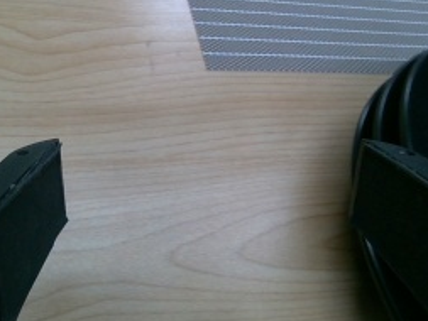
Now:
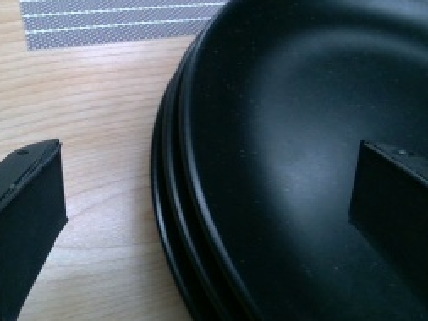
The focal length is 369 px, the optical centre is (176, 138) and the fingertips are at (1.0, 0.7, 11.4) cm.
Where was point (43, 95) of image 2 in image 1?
[224, 114]
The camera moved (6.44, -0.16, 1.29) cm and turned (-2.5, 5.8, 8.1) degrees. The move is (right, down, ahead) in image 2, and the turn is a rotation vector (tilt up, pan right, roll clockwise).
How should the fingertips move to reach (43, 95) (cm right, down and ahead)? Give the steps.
Same point in image 1: (224, 114)
Lens distortion: small
With the camera's turn undone = (224, 114) rotated by (2.5, -5.8, -8.1) degrees = (182, 94)
Parallax in x = 182 − 43 = 139 px
Pixels from centre = 182 − 176 = 6 px
Depth = (focal length × move right − pixels from centre × move ahead) / parallax = (369 × 6.44 − 6 × 1.29) / 139 = (2376.36 − 7.74) / 139 = 2368.62 / 139 = 17.0 cm
Right of the camera = (x − centre x) × depth / focal length = (43 − 176) × 17.0 / 369 = -6.1 cm
Down from the camera = (y − centre y) × depth / focal length = (95 − 138) × 17.0 / 369 = -2.0 cm
From the fingertips = (right, down, depth) − fingertips = (-6.1, -2.0, 17.0) − (1.0, 0.7, 11.4) = (-7.1, -2.7, 5.6) cm
Would the fingertips close on that exact spot? no
